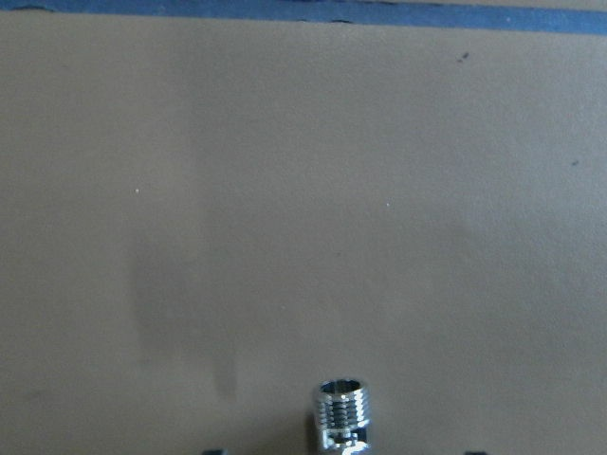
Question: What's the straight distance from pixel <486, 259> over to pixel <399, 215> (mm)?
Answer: About 40 millimeters.

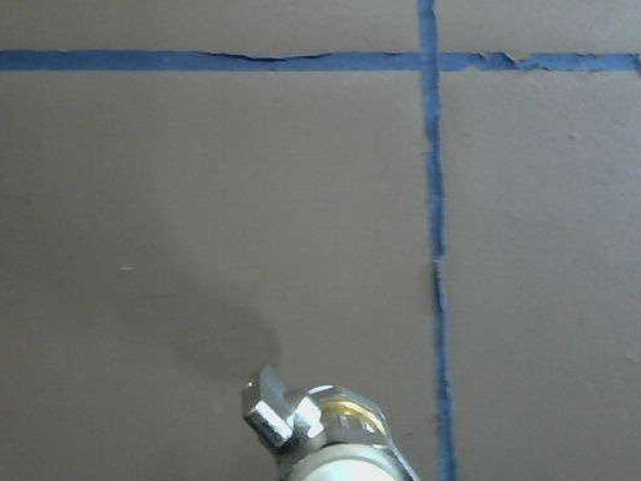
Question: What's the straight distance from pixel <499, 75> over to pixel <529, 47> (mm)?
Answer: About 24 millimeters.

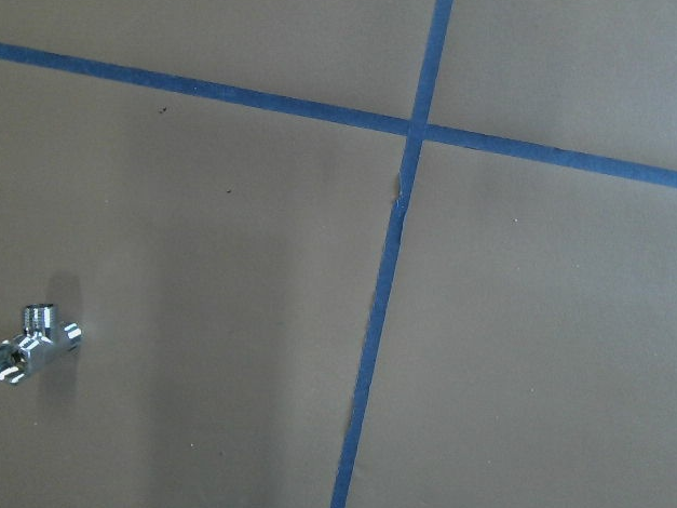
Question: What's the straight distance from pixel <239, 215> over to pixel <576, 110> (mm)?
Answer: About 220 millimeters.

